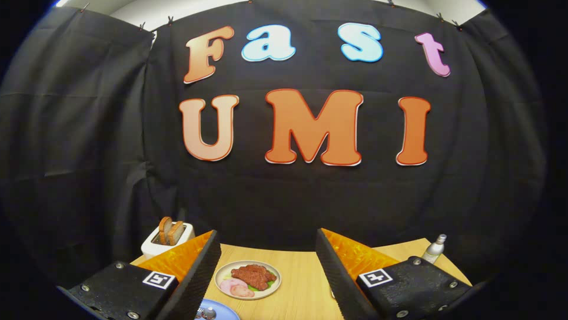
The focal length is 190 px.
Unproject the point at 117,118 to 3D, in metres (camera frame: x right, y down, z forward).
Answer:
(-0.844, -0.234, 0.689)

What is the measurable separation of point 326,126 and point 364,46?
426 millimetres

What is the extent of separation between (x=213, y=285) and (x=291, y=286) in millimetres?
230

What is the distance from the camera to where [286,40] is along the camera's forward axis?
2.113 feet

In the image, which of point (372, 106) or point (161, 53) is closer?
point (372, 106)

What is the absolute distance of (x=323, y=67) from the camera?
2.093ft

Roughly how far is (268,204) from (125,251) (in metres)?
0.920

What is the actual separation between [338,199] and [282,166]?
0.856 ft

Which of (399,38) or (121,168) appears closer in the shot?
(399,38)

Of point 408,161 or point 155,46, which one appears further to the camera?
point 155,46

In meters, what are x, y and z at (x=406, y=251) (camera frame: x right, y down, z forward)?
(0.469, 0.396, 0.539)

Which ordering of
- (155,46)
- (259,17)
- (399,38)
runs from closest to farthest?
(399,38)
(259,17)
(155,46)

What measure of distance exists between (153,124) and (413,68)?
126.8 cm

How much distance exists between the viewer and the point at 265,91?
0.690 meters

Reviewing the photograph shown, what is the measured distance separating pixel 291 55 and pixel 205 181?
0.719 metres

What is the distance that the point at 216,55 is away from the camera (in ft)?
2.308

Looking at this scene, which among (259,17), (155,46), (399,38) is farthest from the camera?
(155,46)

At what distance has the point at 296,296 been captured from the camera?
1.321ft

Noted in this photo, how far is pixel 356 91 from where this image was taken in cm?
63.0

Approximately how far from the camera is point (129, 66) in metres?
0.664

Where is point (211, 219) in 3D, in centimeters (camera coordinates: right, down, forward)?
(-34.8, 33.8, 85.7)

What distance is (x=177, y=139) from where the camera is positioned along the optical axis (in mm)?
822

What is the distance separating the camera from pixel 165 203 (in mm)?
916
